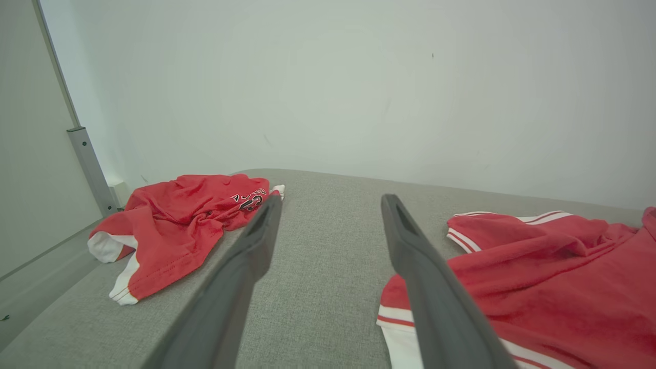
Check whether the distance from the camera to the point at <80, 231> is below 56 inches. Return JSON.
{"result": true}
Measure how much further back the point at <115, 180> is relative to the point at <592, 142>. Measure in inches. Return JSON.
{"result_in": 11.0}
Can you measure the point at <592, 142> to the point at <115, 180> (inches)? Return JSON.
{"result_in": 54.5}
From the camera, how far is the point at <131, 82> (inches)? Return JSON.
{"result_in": 27.1}
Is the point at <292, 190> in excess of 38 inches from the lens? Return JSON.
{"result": false}
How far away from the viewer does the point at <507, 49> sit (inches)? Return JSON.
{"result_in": 20.0}
